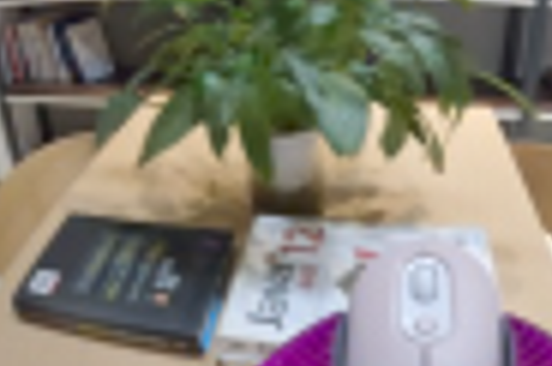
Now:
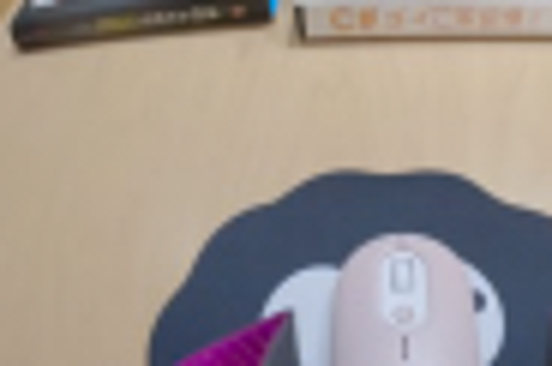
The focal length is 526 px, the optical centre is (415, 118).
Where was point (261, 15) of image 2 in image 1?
[196, 350]
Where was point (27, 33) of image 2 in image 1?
[24, 307]
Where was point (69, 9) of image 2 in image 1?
[56, 304]
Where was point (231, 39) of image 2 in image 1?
[175, 363]
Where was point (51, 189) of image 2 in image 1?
out of view
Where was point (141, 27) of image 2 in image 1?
[110, 337]
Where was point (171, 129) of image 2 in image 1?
out of view
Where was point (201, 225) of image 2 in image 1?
out of view
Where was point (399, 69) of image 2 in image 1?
out of view
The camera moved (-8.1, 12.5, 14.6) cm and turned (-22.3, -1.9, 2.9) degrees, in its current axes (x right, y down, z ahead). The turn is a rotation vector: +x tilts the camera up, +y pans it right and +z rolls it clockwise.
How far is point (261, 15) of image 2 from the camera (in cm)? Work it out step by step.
In image 1: (196, 350)
Lens distortion: too large to triangulate
Estimated depth ≈ 36.5 cm
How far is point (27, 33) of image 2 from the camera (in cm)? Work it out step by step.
In image 1: (24, 307)
Lens distortion: too large to triangulate
Estimated depth ≈ 34.8 cm
